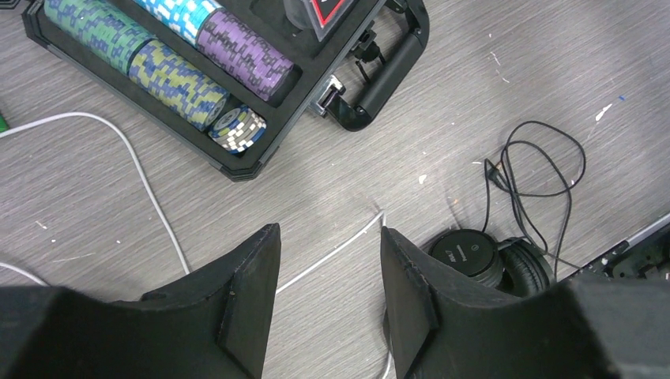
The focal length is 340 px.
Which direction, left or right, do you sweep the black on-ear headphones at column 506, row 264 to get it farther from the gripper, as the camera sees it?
right
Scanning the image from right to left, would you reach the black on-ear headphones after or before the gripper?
before
